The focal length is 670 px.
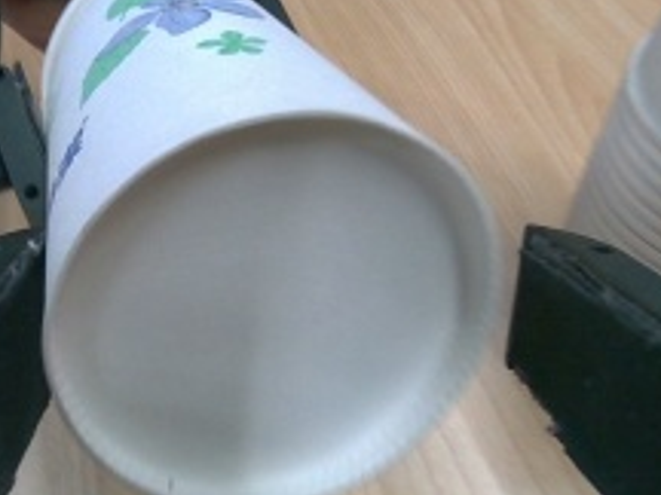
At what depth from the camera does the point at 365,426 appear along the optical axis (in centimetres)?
10.8

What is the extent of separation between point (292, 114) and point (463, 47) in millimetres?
284

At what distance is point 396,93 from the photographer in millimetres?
325

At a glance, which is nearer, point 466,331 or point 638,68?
point 466,331

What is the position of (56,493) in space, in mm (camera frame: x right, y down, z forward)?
(-92, 83, 214)

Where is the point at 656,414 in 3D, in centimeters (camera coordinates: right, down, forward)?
(3.5, 1.8, 7.9)

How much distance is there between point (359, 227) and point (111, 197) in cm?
3.8

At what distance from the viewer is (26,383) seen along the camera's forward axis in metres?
0.08

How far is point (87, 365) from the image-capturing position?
78 millimetres

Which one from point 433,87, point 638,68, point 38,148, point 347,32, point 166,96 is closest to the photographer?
point 166,96

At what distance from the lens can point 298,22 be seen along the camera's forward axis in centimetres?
36.3

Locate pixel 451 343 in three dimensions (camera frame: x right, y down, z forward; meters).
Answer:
(0.018, 0.015, 0.106)

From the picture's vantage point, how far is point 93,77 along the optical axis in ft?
0.34

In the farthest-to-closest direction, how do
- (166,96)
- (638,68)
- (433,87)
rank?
(433,87) → (638,68) → (166,96)

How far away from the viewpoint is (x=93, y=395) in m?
0.09

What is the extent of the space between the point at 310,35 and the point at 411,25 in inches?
2.07

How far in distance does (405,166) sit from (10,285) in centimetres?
5.2

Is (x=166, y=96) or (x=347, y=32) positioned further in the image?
(x=347, y=32)

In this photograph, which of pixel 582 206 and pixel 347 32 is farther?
pixel 347 32

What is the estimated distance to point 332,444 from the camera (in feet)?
0.35

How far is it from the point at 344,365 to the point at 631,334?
3.9 cm

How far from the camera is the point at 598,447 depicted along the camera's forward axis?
8.9cm

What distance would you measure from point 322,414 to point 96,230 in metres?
0.05
